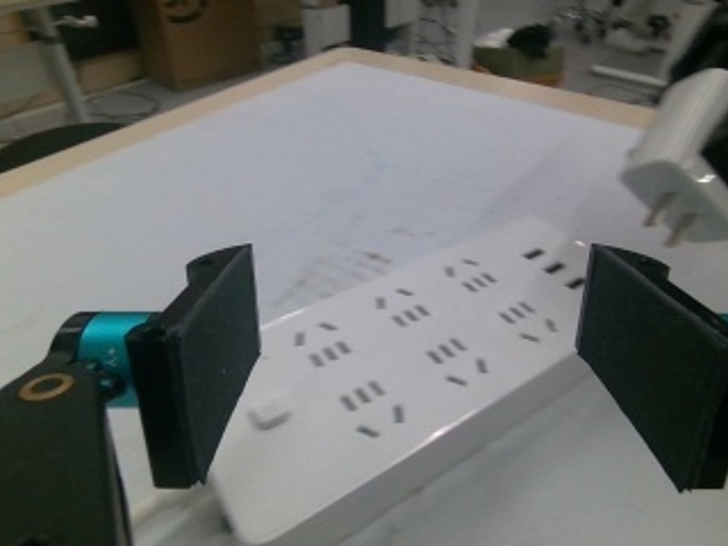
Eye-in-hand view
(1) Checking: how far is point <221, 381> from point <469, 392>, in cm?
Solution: 12.9 cm
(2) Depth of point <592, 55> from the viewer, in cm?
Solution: 302.1 cm
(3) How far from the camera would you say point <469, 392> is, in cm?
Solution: 19.3 cm
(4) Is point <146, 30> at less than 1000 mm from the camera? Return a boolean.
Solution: false
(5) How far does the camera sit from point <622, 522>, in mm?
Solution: 181 mm
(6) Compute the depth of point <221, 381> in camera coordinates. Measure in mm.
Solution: 86 mm
